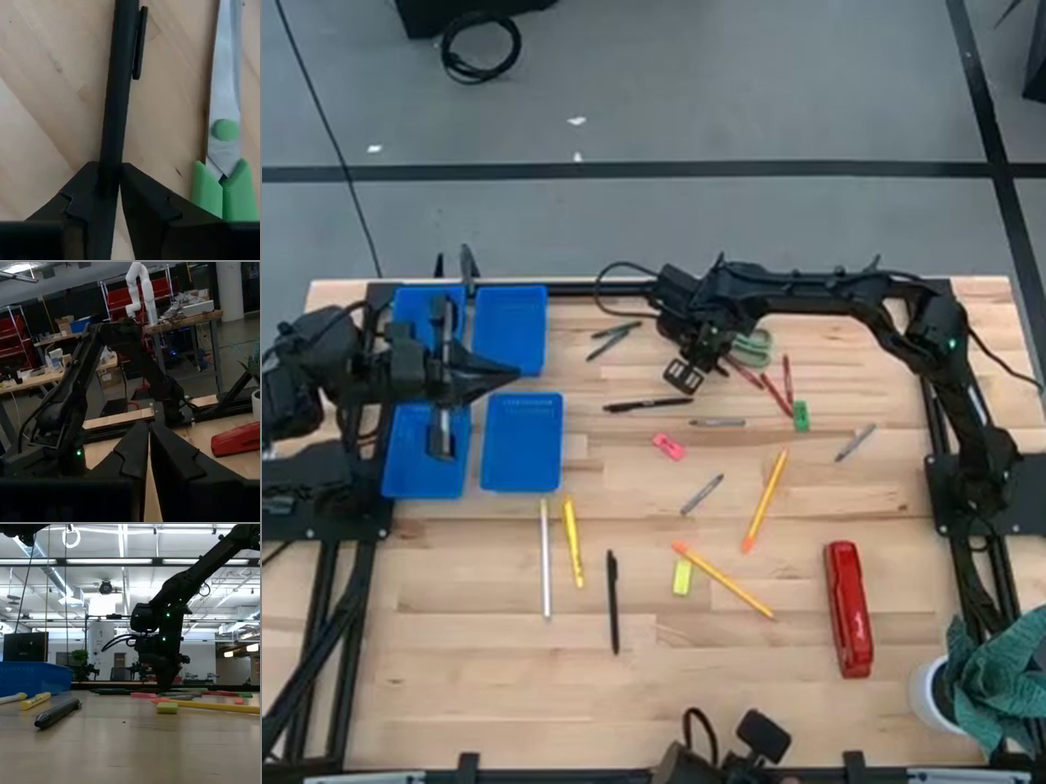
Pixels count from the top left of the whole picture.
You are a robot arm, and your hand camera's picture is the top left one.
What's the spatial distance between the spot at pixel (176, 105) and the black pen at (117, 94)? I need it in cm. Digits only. 3.1
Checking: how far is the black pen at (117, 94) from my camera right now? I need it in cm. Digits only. 9.6
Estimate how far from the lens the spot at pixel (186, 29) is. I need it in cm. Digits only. 10.8
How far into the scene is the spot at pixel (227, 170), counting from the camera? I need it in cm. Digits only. 11.6
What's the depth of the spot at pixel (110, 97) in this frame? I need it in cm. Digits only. 9.7
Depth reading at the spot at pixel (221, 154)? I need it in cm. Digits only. 11.5
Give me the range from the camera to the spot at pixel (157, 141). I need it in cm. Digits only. 11.3
